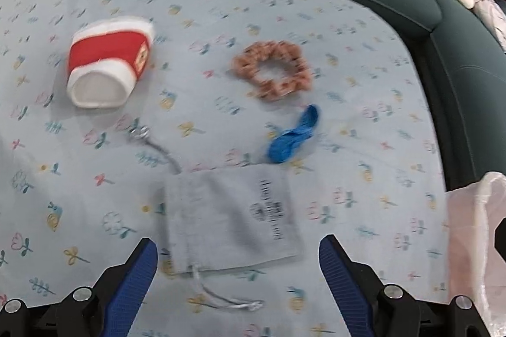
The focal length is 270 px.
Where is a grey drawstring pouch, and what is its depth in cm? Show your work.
Position in the image: (229, 217)
Endpoints: (168, 226), (292, 210)
Size in pixels = √((292 - 168)² + (226 - 210)²) = 125 px
True size ≈ 9.5 cm
Depth = focal length · true size / size in pixels = 270 · 9.5 / 125 = 20.5 cm
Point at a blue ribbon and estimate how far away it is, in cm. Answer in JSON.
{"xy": [289, 141], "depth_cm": 21.4}
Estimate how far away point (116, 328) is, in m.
0.066
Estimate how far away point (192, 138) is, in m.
0.216
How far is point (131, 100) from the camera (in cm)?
21.9
